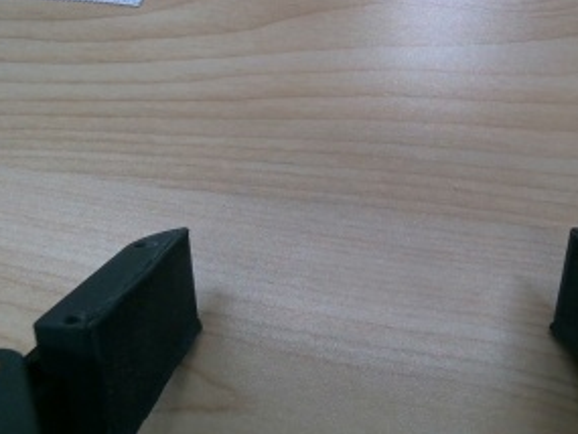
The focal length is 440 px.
Pixel 445,262 appears at a camera distance of 0.104 meters.
In the real scene, pixel 445,205 and pixel 345,386 are separated by 0.052 meters, point to point.
A straight line from pixel 67,86 to pixel 445,262 would be 0.125 meters long.
